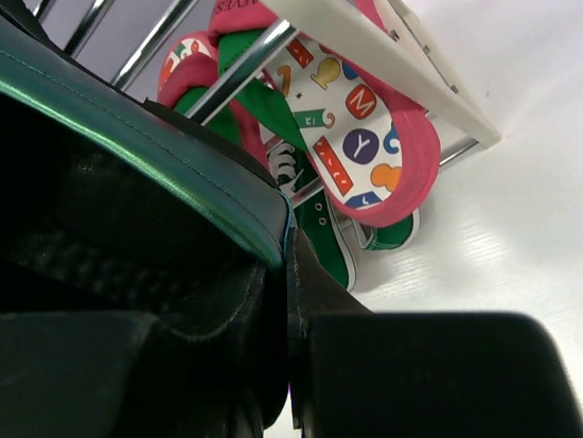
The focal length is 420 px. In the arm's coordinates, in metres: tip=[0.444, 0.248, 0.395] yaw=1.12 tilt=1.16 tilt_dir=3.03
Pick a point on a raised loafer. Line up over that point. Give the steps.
Raised loafer: pixel (113, 141)
Going straight down, the gripper lands at: (508, 249)
Error right in the image ≈ 0.004 m
Error up in the image ≈ 0.021 m
Image right, in the arm's axes = (cos(yaw), sin(yaw)) = (cos(1.12), sin(1.12)) = (0.436, 0.900)
Image up, in the arm's axes = (-sin(yaw), cos(yaw)) = (-0.900, 0.436)
Move = error right × image right + error up × image up = 0.004 × (0.436, 0.900) + 0.021 × (-0.900, 0.436) = (-0.017, 0.013) m
Goal = tip + move = (0.444, 0.248) + (-0.017, 0.013) = (0.427, 0.261) m
Distance to move = √((-0.017)² + 0.013²) = 0.021 m
Lined up to begin with (within 0.02 m)? 0.021 ≥ 0.02, so no
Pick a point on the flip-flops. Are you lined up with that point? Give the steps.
Flip-flops: pixel (363, 141)
Going straight down, the gripper lands at: (508, 249)
Error right in the image ≈ -0.034 m
Error up in the image ≈ 0.070 m
Image right, in the arm's axes = (cos(yaw), sin(yaw)) = (cos(1.12), sin(1.12)) = (0.436, 0.900)
Image up, in the arm's axes = (-sin(yaw), cos(yaw)) = (-0.900, 0.436)
Move = error right × image right + error up × image up = -0.034 × (0.436, 0.900) + 0.070 × (-0.900, 0.436) = (-0.078, 0.000) m
Goal = tip + move = (0.444, 0.248) + (-0.078, 0.000) = (0.366, 0.248) m
Distance to move = √((-0.078)² + 0.000²) = 0.078 m
Lined up (within 0.02 m)? 0.078 ≥ 0.02, so no
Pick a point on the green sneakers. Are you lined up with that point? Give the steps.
Green sneakers: pixel (331, 237)
Going straight down, the gripper lands at: (508, 249)
Error right in the image ≈ -0.170 m
Error up in the image ≈ 0.018 m
Image right, in the arm's axes = (cos(yaw), sin(yaw)) = (cos(1.12), sin(1.12)) = (0.436, 0.900)
Image up, in the arm's axes = (-sin(yaw), cos(yaw)) = (-0.900, 0.436)
Move = error right × image right + error up × image up = -0.170 × (0.436, 0.900) + 0.018 × (-0.900, 0.436) = (-0.090, -0.145) m
Goal = tip + move = (0.444, 0.248) + (-0.090, -0.145) = (0.354, 0.103) m
Distance to move = √((-0.090)² + (-0.145)²) = 0.171 m
Lined up (within 0.02 m)? 0.171 ≥ 0.02, so no
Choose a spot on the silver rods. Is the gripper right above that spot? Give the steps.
Silver rods: pixel (176, 15)
Going straight down, the gripper lands at: (508, 249)
Error right in the image ≈ -0.068 m
Error up in the image ≈ 0.116 m
Image right, in the arm's axes = (cos(yaw), sin(yaw)) = (cos(1.12), sin(1.12)) = (0.436, 0.900)
Image up, in the arm's axes = (-sin(yaw), cos(yaw)) = (-0.900, 0.436)
Move = error right × image right + error up × image up = -0.068 × (0.436, 0.900) + 0.116 × (-0.900, 0.436) = (-0.134, -0.011) m
Goal = tip + move = (0.444, 0.248) + (-0.134, -0.011) = (0.310, 0.237) m
Distance to move = √((-0.134)² + (-0.011)²) = 0.134 m
Lined up (within 0.02 m)? 0.134 ≥ 0.02, so no
